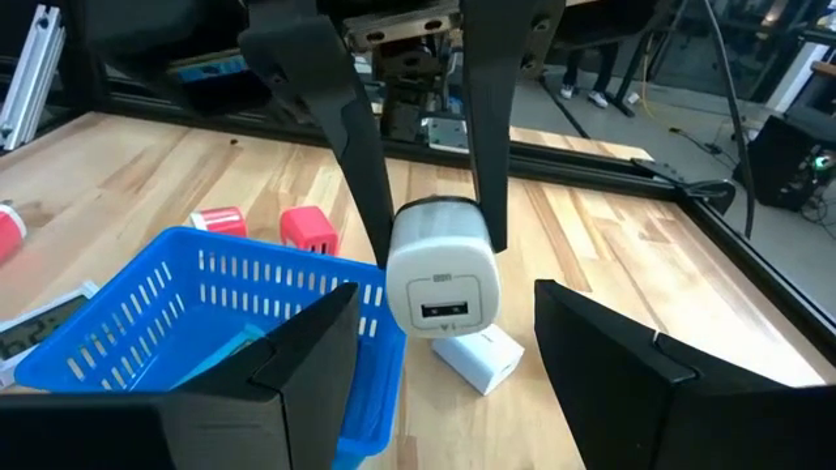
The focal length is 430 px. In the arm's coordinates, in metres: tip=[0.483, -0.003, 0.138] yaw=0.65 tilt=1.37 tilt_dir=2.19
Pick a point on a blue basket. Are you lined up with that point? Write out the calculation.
Blue basket: pixel (196, 307)
Going straight down, the gripper lands at: (457, 302)
Offset right in the image: about -0.137 m
Offset up in the image: about 0.123 m
Image right, in the arm's axes = (cos(yaw), sin(yaw)) = (cos(0.65), sin(0.65)) = (0.796, 0.605)
Image up, in the arm's axes = (-sin(yaw), cos(yaw)) = (-0.605, 0.796)
Move = offset right * image right + offset up * image up = -0.137 * (0.796, 0.605) + 0.123 * (-0.605, 0.796) = (-0.183, 0.015) m
Goal = tip + move = (0.483, -0.003) + (-0.183, 0.015) = (0.300, 0.012) m
Distance to move = sqrt((-0.183)^2 + 0.015^2) = 0.184 m
Lined up (within 0.02 m)? 0.184 >= 0.02, so no
